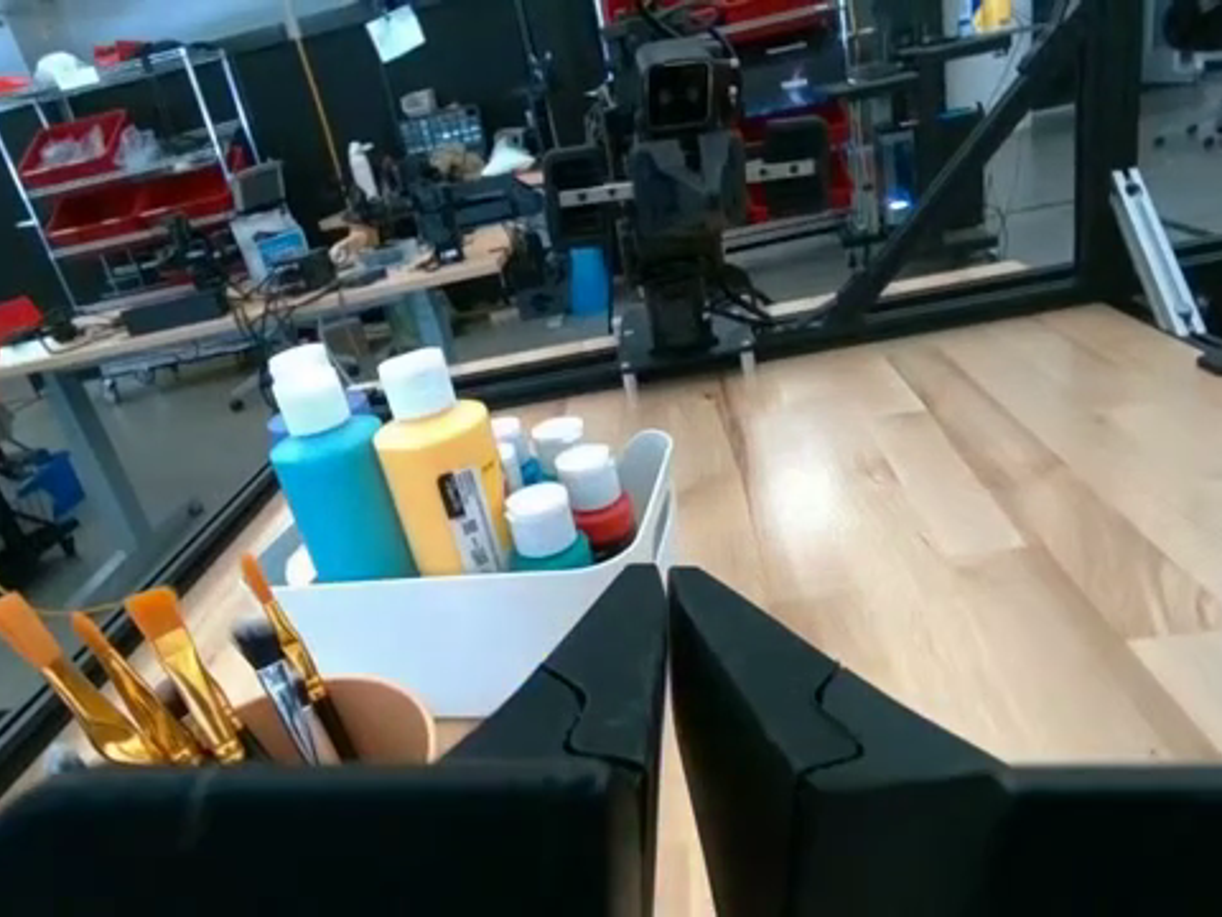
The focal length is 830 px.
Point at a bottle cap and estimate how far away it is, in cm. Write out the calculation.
Location: (416, 380)
Endpoints: (387, 395), (450, 374)
Size in pixels = √((450 − 387)² + (395 − 374)²) = 66 px
Actual size ≈ 2.6 cm
Distance = focal length × actual size / size in pixels = 830 × 2.6 / 66 = 32.7 cm
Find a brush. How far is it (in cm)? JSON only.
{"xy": [8, 615], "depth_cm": 17.7}
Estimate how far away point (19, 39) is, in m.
4.391
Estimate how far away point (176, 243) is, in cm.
221.8
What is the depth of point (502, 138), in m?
4.513
